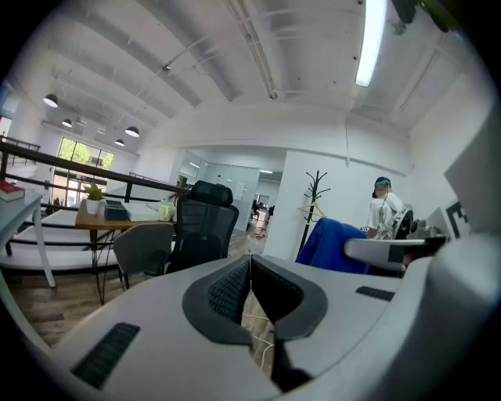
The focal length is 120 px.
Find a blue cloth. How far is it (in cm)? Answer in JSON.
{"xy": [322, 250], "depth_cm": 13.4}
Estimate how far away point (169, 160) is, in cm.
339.4
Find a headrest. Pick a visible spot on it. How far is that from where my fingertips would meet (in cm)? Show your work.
Where the fingertips would meet: pixel (257, 252), depth ≈ 11.0 cm
Headrest: pixel (204, 191), depth ≈ 94.9 cm
Forward = object depth − fingertip depth = 94.9 − 11.0 = 83.9 cm
Right of the fingertips ≈ -38.0 cm
Down from the fingertips ≈ -10.9 cm
Straight-line distance = √(forward² + right² + down²) = √(83.9² + (-38.0)² + (-10.9)²) = 92.7 cm
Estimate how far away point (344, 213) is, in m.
1.489
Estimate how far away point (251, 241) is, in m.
2.061
